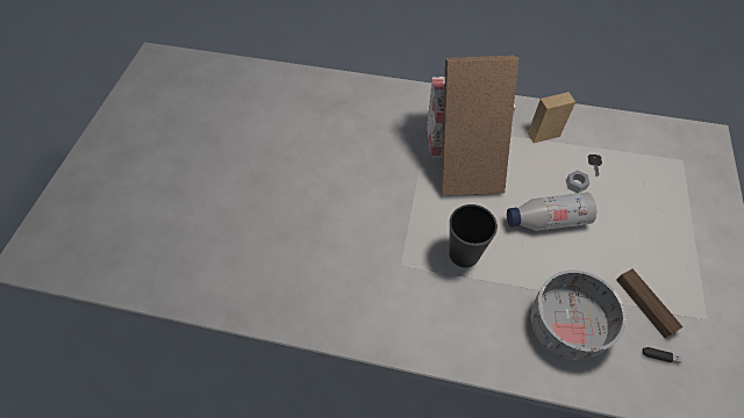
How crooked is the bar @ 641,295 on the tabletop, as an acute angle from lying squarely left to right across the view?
Around 63 deg.
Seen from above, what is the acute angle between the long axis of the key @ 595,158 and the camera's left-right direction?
Around 82 deg.
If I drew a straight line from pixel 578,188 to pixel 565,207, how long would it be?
Around 0.084 m.
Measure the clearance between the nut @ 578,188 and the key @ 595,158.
Around 0.022 m.
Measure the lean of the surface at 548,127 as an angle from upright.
Around 0 deg.
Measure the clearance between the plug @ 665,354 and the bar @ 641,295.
Around 0.021 m.
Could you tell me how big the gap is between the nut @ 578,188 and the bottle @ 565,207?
Around 0.021 m.
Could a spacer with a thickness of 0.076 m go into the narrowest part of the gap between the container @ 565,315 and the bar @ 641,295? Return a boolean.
False
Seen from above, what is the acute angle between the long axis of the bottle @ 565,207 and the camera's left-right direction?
Around 7 deg.
